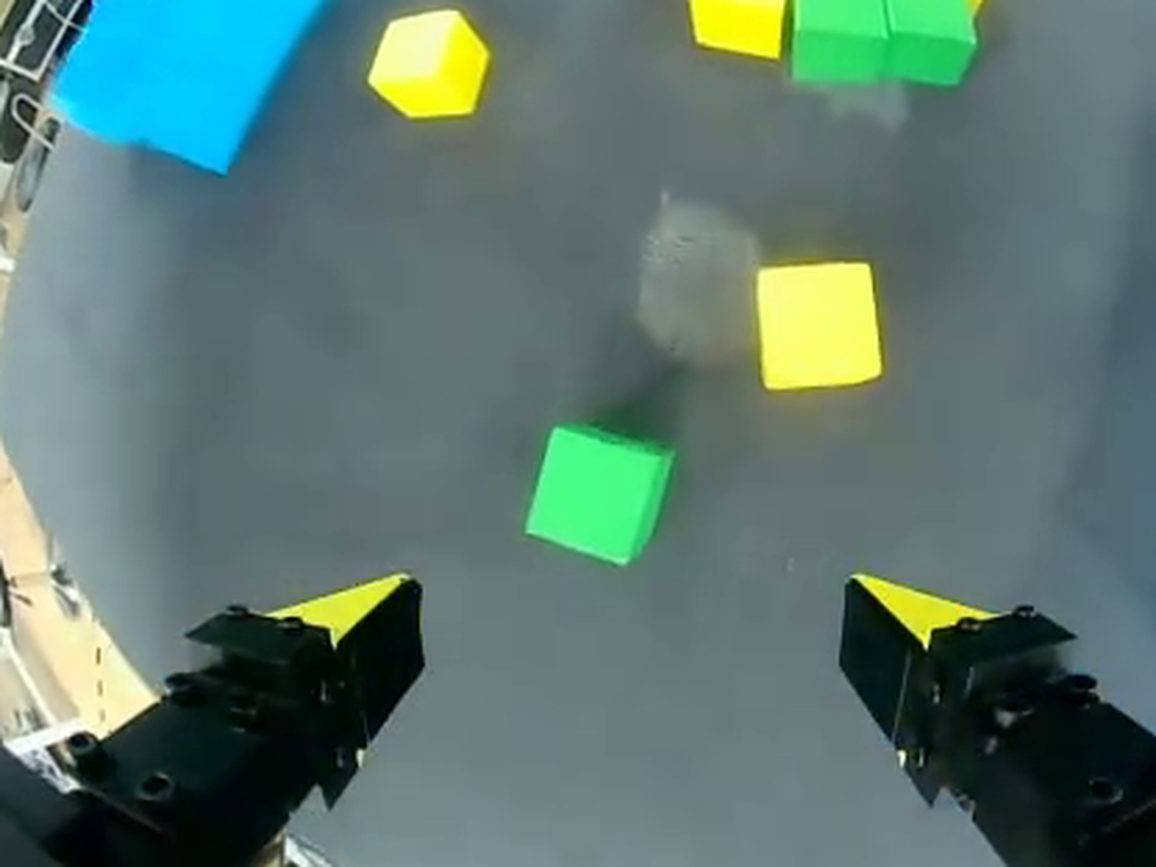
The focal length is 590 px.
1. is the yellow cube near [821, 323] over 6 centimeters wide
No.
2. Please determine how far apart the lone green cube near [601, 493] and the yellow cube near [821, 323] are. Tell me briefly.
Just about 6.9 centimeters.
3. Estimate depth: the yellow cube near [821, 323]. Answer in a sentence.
Its depth is about 13.9 centimeters.
